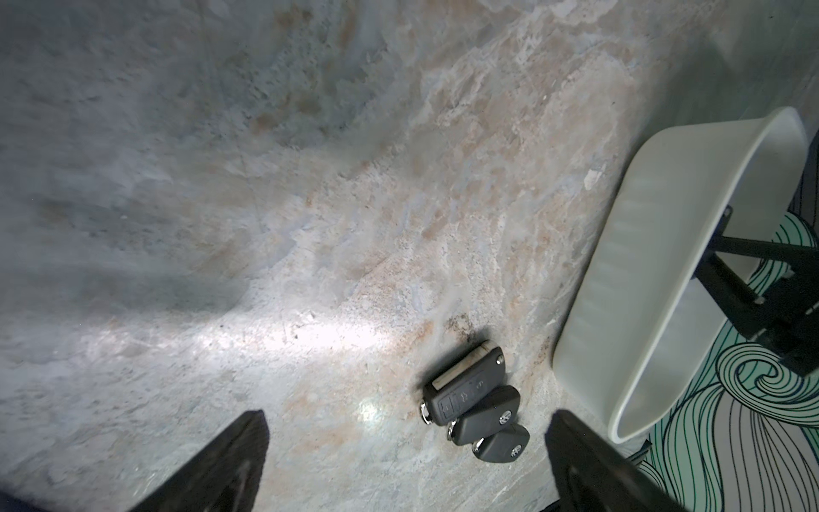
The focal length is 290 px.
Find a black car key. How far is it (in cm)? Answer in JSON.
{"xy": [476, 376], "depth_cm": 18.8}
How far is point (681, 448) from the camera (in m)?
0.579
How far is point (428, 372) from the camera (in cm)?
18.9
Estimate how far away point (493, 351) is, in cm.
19.3
